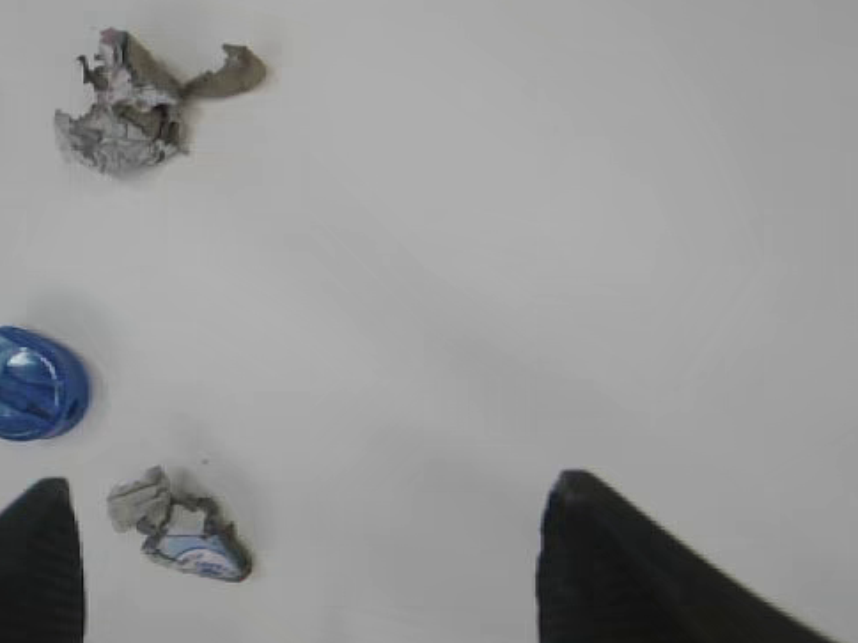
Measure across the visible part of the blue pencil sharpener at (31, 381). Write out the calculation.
Real size ≈ 3.6 cm
Edge pixels: (7, 438), (50, 341)
Apparent size = √((50 - 7)² + (438 - 341)²) = 106 px
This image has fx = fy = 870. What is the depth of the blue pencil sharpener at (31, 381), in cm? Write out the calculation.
Depth = focal length · real size / apparent size = 870 · 3.6 / 106 = 29.5 cm
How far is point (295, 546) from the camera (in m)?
0.297
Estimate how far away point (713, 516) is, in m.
0.273
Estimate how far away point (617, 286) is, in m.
0.285
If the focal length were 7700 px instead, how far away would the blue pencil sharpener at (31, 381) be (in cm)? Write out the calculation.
Depth = focal length · real size / apparent size = 7700 · 3.6 / 106 = 261.5 cm
